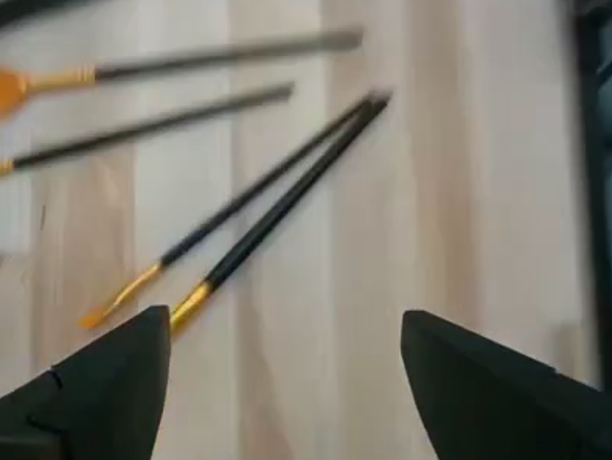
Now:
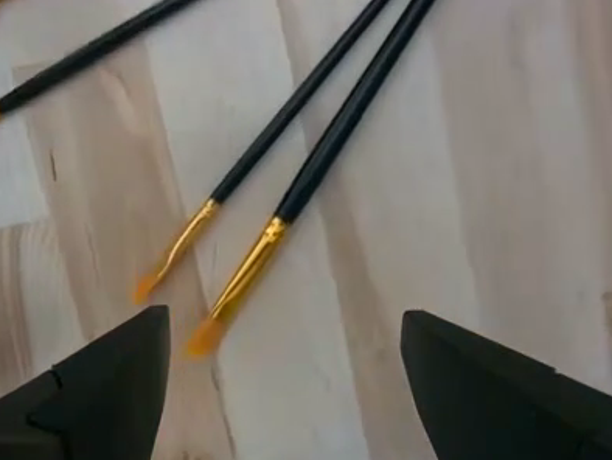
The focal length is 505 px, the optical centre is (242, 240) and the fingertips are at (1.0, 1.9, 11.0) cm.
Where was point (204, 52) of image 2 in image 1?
[174, 161]
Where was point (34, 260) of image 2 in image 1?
[7, 283]
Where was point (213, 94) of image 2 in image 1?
[173, 190]
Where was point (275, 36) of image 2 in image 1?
[225, 161]
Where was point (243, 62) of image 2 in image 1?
[199, 173]
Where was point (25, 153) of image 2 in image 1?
[24, 201]
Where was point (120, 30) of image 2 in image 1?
[117, 132]
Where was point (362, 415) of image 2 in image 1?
[240, 457]
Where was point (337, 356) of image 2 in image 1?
[229, 407]
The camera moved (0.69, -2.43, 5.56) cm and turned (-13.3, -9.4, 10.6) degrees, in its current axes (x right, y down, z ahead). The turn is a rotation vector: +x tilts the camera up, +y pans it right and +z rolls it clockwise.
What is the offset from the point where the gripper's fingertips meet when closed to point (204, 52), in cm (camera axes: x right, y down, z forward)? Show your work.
Same point in image 1: (174, 161)
Lens distortion: small
With the camera's turn undone = (174, 161) rotated by (13.3, 9.4, -10.6) degrees = (230, 43)
Shift in x = 230 - 204 = 26 px
Pixels from centre = 230 - 242 = -12 px
Depth = (focal length * move right - pixels from centre * move ahead) / shift = (505 * 0.69 - (-12) * 5.56) / 26 = (348.45 - (-66.72)) / 26 = 415.17 / 26 = 16.0 cm
Right of the camera = (x - centre x) * depth / focal length = (204 - 242) * 16.0 / 505 = -1.2 cm
Down from the camera = (y - centre y) * depth / focal length = (52 - 240) * 16.0 / 505 = -6.0 cm
Offset = (right, down, depth) - fingertips = (-1.2, -6.0, 16.0) - (1.0, 1.9, 11.0) = (-2.2, -7.9, 5.0) cm
Is that point where the fingertips would close? no
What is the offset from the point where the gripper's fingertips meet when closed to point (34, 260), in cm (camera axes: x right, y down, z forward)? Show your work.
Same point in image 1: (7, 283)
Lens distortion: small
With the camera's turn undone = (7, 283) rotated by (13.3, 9.4, -10.6) degrees = (102, 199)
Shift in x = 102 - 34 = 68 px
Pixels from centre = 102 - 242 = -140 px
Depth = (focal length * move right - pixels from centre * move ahead) / shift = (505 * 0.69 - (-140) * 5.56) / 68 = (348.45 - (-778.4)) / 68 = 1126.85 / 68 = 16.6 cm
Right of the camera = (x - centre x) * depth / focal length = (34 - 242) * 16.6 / 505 = -6.8 cm
Down from the camera = (y - centre y) * depth / focal length = (260 - 240) * 16.6 / 505 = 0.7 cm
Offset = (right, down, depth) - fingertips = (-6.8, 0.7, 16.6) - (1.0, 1.9, 11.0) = (-7.8, -1.2, 5.6) cm
Is that point where the fingertips would close? no
